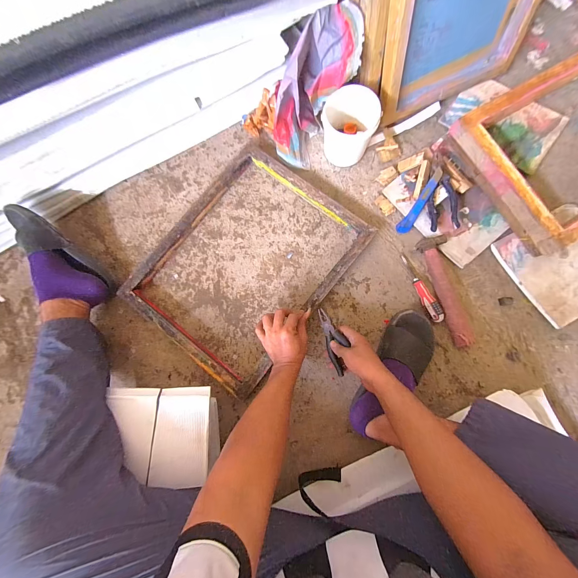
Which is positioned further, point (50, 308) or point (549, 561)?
point (50, 308)

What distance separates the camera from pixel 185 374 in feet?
2.016

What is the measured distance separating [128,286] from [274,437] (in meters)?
0.475

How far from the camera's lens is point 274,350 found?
0.541m

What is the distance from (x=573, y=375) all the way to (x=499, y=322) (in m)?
0.186

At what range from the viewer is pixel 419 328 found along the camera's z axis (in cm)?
55.5

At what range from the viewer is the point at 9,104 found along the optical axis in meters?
0.492

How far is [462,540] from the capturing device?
302 mm

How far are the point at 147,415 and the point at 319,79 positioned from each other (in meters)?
0.780

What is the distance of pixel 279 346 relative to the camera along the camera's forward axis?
1.745 feet

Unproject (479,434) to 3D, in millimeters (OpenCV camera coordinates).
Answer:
(301, 228, 406)

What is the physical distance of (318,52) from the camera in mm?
557

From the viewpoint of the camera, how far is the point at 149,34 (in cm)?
45.8

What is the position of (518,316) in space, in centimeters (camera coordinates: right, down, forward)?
(52.7, 6.4, 59.5)

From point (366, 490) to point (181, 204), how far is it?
0.768 m

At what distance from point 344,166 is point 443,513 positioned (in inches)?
27.21

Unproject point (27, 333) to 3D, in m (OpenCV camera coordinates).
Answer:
(-0.645, 0.109, 0.637)

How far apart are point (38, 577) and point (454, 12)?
1163 mm

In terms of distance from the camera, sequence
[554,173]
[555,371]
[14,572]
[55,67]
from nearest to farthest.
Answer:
1. [14,572]
2. [55,67]
3. [555,371]
4. [554,173]

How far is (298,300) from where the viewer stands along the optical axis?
0.636 meters

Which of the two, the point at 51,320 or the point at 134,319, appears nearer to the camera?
the point at 51,320

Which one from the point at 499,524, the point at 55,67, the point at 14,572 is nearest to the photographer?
the point at 499,524

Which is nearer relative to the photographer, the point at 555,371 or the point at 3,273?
the point at 555,371
